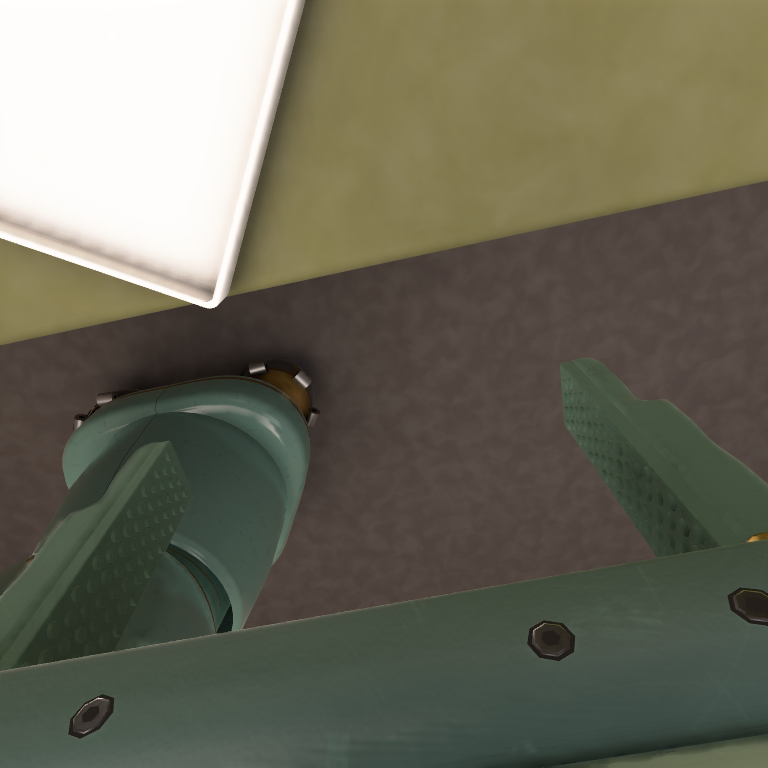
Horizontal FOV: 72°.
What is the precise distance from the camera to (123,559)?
0.12 m

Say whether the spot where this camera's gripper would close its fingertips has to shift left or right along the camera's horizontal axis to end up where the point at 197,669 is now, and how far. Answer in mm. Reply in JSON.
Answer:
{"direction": "left", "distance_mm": 17}

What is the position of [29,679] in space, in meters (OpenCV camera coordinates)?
(-0.043, 0.036, 0.064)

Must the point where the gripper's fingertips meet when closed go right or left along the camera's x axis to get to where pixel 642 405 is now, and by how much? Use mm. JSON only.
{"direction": "right", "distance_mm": 61}

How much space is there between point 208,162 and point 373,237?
0.11 meters

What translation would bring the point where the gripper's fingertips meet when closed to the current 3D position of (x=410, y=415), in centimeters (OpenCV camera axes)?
(6.7, 6.0, 109.0)

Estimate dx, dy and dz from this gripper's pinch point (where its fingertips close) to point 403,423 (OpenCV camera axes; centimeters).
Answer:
(5.1, 8.0, 109.9)

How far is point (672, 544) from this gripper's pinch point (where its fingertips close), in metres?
0.08

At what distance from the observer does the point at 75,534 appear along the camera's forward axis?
11.5 centimetres

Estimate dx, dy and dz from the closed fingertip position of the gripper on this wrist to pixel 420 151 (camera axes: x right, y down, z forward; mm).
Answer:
(28, -160, 182)

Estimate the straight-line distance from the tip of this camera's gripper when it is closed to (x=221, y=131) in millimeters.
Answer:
257

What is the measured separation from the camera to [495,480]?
1321 millimetres

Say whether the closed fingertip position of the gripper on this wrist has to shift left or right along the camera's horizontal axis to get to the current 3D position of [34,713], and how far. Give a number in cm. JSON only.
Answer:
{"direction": "left", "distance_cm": 3.5}

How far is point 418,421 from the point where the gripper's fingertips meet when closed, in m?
1.10

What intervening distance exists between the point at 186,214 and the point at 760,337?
1.28 metres

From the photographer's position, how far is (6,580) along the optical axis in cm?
56.4

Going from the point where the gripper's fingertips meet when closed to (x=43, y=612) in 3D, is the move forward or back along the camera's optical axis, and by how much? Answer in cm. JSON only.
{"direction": "back", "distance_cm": 5.7}

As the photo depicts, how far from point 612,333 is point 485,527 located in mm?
582

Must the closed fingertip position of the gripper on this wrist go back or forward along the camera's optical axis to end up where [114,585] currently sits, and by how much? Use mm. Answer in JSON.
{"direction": "back", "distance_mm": 38}

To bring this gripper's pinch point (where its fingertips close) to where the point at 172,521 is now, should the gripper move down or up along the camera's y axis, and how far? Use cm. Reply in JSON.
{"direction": "down", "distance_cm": 2.3}
